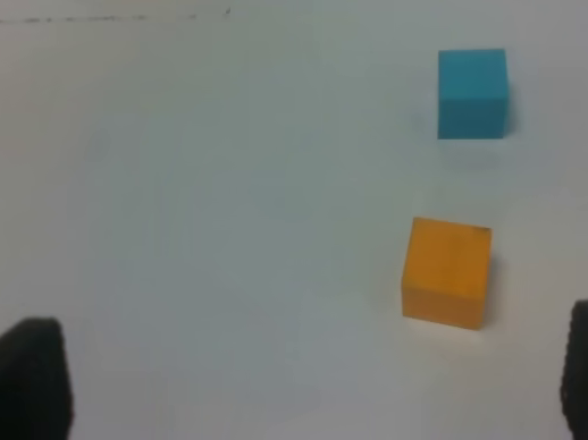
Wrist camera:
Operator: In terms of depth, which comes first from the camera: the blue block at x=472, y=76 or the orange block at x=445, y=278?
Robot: orange block
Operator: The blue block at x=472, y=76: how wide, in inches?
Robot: 1.6
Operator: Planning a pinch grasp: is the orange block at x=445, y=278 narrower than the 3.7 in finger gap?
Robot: Yes.
